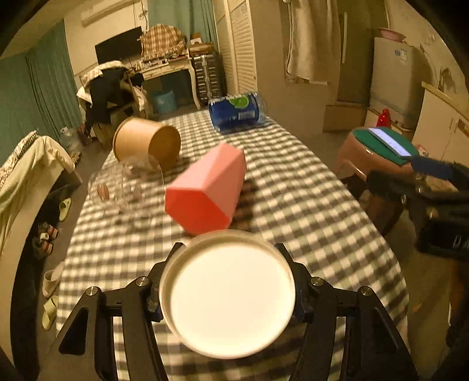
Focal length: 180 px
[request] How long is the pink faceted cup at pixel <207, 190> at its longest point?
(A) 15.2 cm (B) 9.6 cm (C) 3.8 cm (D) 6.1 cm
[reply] B
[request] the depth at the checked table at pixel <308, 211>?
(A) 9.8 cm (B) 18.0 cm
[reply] B
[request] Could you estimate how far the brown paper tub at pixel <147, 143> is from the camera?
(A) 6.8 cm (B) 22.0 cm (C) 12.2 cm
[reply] B
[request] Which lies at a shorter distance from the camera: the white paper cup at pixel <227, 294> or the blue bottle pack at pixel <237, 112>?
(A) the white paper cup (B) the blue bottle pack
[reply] A
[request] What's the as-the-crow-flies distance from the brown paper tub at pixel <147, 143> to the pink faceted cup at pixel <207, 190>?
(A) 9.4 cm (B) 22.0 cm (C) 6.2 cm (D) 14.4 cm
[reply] D
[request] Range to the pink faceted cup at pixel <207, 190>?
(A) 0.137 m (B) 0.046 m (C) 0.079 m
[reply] A
